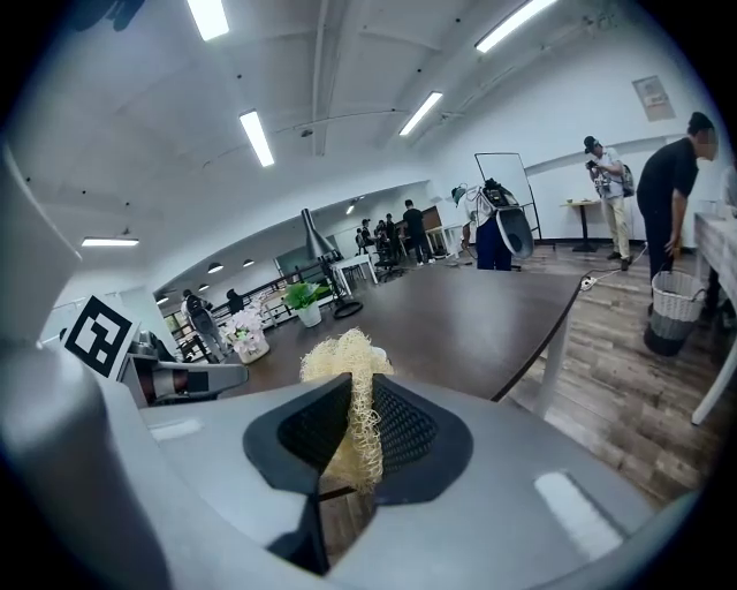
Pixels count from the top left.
the sponge camera depth:
11.9 cm
spatial distance point 261,226 to point 434,322:
405.3 cm
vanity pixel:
not found
further back: point 516,293 or point 336,402:
point 516,293
